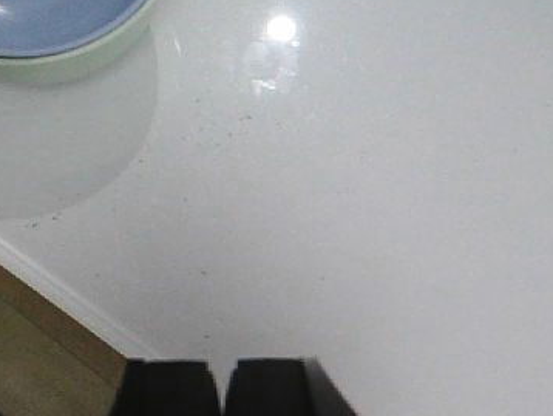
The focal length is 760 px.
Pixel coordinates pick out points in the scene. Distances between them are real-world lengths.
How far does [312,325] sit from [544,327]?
10.5cm

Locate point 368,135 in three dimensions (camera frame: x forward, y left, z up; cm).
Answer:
(37.9, -4.5, 3.6)

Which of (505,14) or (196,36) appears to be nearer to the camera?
(196,36)

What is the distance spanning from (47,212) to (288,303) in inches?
4.68

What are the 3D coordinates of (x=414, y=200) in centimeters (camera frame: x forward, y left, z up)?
(37.1, -6.5, 0.4)

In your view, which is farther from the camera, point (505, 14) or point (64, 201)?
point (505, 14)

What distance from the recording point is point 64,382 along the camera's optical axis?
1133 millimetres

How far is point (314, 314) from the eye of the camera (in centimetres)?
34.7

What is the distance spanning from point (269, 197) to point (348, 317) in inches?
2.63

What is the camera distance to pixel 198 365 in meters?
0.110

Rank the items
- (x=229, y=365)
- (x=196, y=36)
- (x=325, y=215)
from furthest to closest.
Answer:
(x=196, y=36), (x=325, y=215), (x=229, y=365)

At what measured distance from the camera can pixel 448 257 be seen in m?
0.363

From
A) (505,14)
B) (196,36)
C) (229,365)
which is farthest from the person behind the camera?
(505,14)

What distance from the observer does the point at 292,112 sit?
37.8 centimetres

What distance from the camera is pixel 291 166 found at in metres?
0.369

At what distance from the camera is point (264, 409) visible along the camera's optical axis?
0.102 m

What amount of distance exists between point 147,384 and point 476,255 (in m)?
0.284

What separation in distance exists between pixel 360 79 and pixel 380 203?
0.217 ft

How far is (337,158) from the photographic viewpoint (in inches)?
14.69

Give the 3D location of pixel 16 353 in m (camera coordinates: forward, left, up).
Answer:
(1.142, 0.400, -0.224)

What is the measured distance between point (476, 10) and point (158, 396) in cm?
35.6

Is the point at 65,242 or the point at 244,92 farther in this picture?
the point at 244,92

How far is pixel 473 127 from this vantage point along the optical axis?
1.269ft
